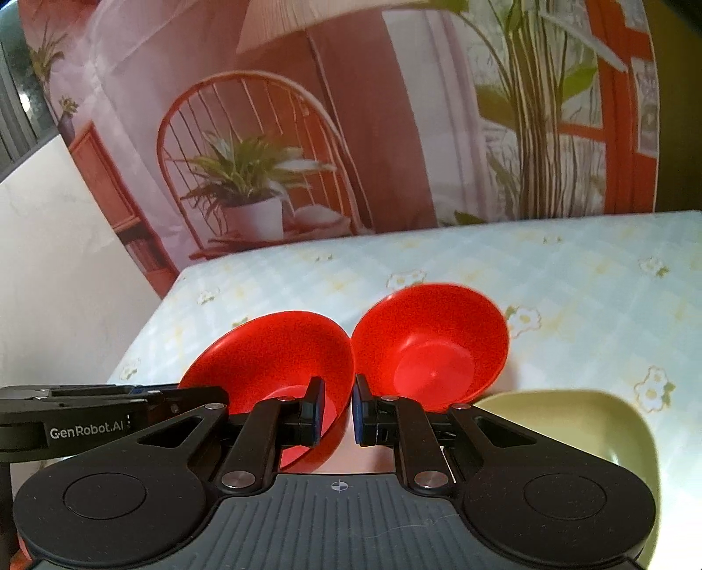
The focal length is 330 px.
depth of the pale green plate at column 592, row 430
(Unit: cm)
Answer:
Somewhere near 15.5 cm.
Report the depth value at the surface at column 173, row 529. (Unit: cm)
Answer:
Its depth is about 3.9 cm.
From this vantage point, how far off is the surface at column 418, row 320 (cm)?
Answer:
28.3 cm.
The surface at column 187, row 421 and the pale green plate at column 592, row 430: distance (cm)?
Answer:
That's roughly 22.7 cm.
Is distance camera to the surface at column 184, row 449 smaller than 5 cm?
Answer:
no
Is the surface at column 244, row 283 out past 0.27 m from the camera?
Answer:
yes
